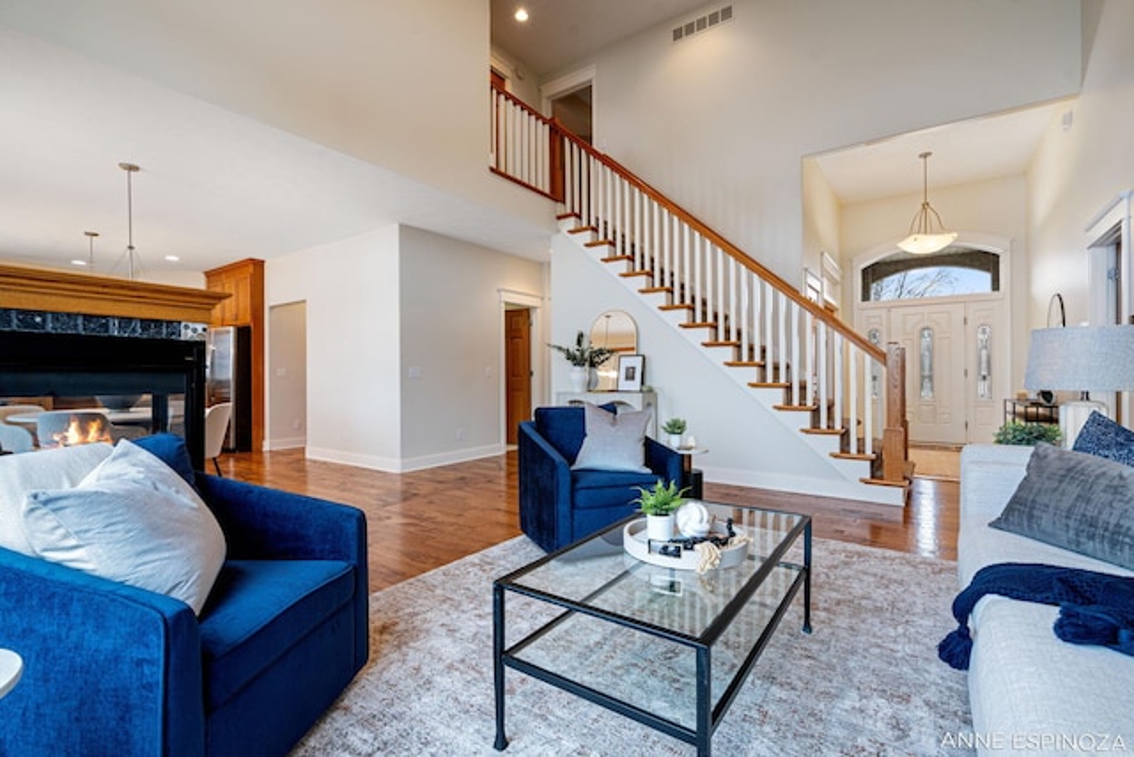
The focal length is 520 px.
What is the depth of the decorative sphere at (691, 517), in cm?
179.7
